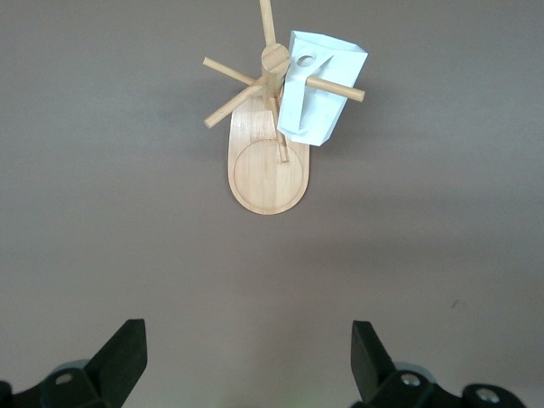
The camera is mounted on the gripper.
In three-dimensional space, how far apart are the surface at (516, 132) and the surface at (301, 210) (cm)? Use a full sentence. In the real scene, the surface at (516, 132) and the surface at (301, 210) are separated by 39.7 cm, point to point.
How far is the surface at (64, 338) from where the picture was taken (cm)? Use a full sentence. From the viewpoint of this photo, the surface at (64, 338) is 65.2 cm away.
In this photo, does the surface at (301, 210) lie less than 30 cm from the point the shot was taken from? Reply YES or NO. NO
